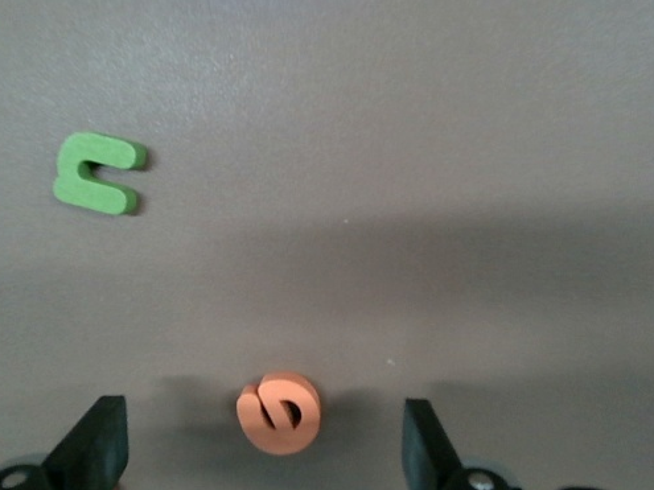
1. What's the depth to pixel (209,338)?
6.6 inches.
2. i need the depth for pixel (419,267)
6.4 inches.
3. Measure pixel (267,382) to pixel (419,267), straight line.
2.4 inches.
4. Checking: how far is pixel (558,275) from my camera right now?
6.4 inches.
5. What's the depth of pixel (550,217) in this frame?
6.3 inches.
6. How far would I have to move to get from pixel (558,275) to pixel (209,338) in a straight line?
4.4 inches.
